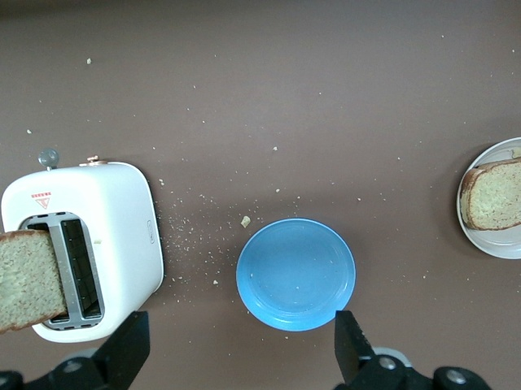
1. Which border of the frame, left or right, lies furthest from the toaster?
Right.
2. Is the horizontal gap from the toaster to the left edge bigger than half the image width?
No.
